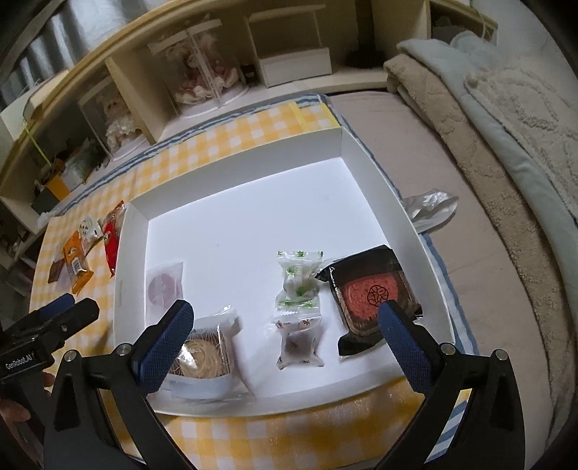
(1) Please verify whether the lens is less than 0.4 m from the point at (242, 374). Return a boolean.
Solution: true
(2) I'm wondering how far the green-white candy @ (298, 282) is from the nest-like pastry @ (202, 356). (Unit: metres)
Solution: 0.111
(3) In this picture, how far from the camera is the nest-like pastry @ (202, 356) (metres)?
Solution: 0.168
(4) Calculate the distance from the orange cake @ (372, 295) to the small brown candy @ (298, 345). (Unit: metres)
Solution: 0.074
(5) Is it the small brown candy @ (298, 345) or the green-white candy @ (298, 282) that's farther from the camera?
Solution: green-white candy
